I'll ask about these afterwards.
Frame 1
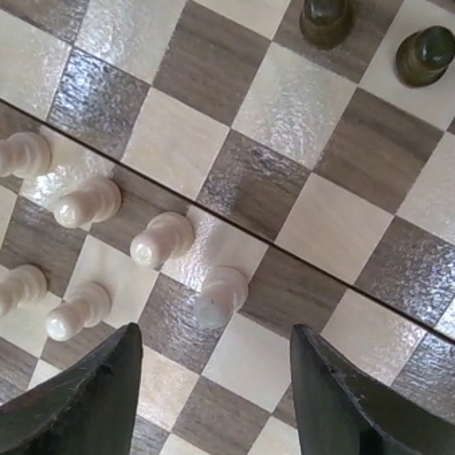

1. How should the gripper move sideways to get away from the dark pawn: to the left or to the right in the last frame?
Left.
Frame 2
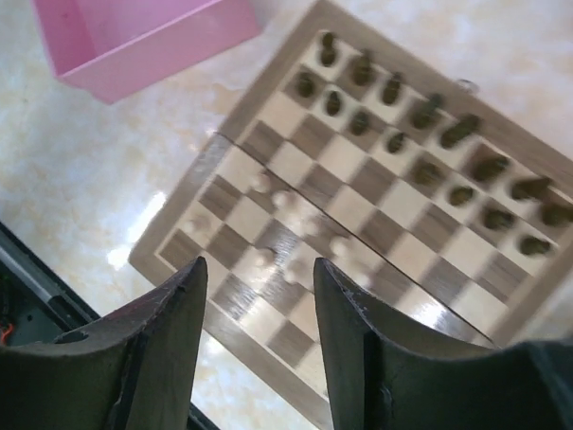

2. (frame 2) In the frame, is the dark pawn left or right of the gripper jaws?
Right.
